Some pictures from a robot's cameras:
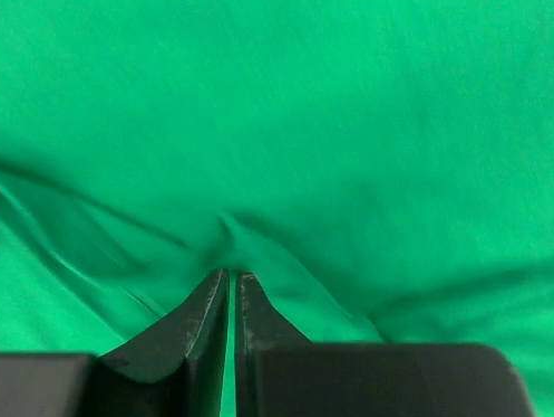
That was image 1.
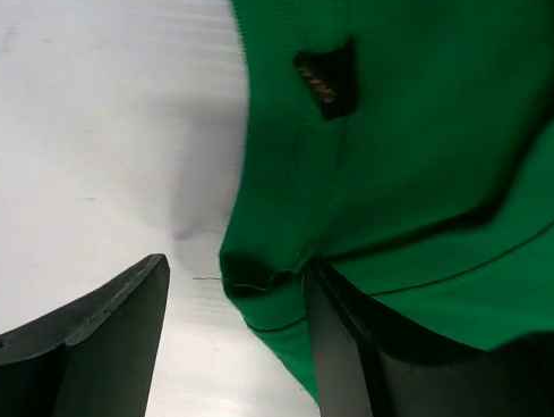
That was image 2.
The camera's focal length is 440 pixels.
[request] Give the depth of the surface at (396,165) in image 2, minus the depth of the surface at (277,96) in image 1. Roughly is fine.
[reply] -3cm
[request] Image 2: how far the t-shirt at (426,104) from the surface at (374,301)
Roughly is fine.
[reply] ~5cm
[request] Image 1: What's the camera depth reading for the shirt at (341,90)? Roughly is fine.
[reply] ~15cm
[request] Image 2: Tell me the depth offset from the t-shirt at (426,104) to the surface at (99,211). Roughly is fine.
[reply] ~5cm
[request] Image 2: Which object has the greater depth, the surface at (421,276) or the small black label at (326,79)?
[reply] the surface at (421,276)
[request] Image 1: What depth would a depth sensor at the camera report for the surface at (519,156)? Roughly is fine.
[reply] ~16cm
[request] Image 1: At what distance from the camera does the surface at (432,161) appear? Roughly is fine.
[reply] ~16cm
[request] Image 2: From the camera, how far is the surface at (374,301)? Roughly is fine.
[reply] ~10cm
